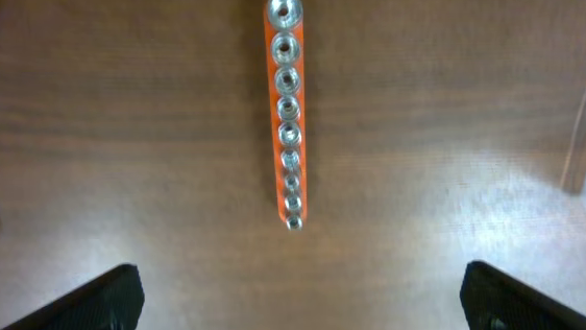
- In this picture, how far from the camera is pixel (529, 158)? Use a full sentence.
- In this image, the depth of pixel (529, 158) is roughly 20.5 cm.
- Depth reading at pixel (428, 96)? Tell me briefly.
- The image puts pixel (428, 96) at a depth of 18.7 cm.
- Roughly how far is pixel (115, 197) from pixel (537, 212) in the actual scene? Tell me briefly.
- From pixel (115, 197) to pixel (537, 212) it is 26.7 cm.
